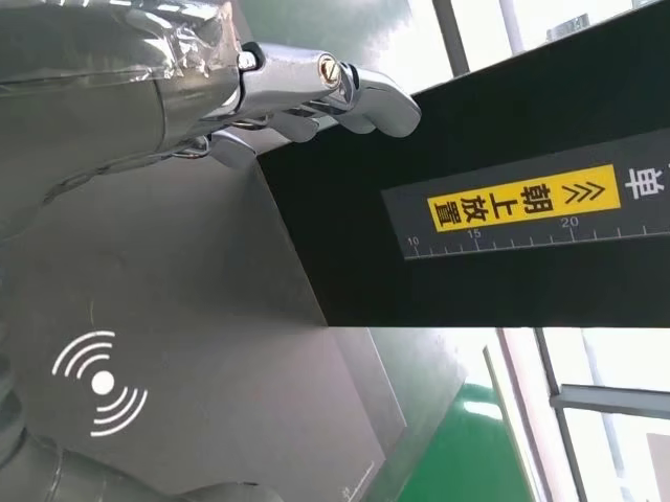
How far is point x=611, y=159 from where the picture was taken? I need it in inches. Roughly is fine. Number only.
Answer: 8
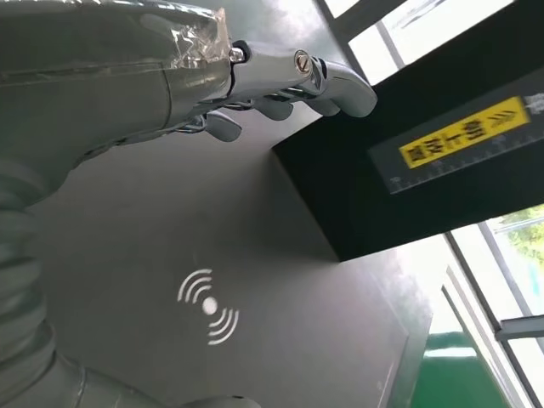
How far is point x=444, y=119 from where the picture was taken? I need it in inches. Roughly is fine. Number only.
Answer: 11
